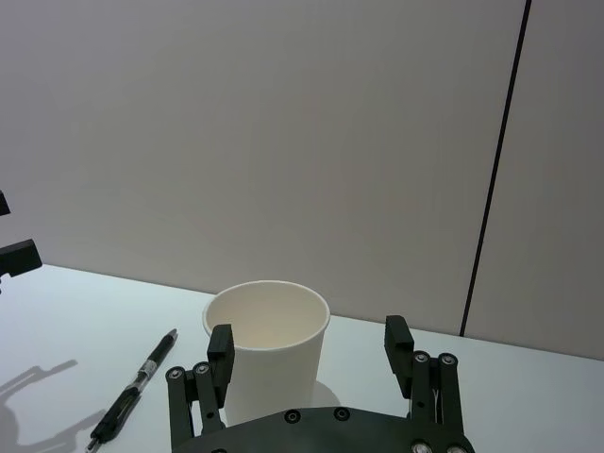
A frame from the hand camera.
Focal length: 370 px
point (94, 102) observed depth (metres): 0.442
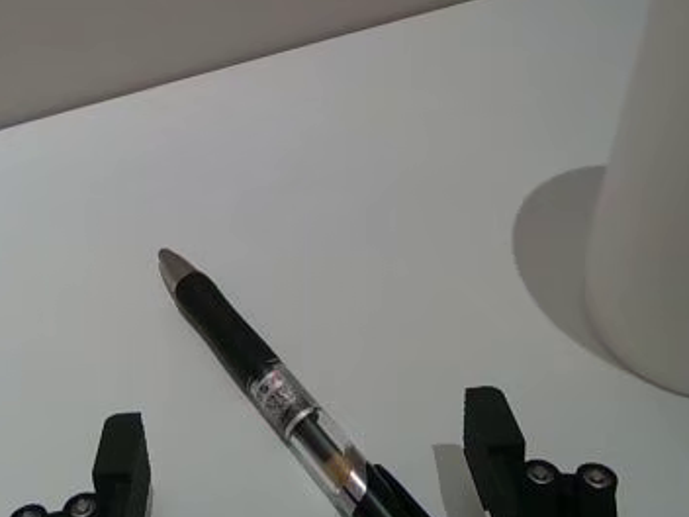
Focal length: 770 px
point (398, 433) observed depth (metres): 0.204
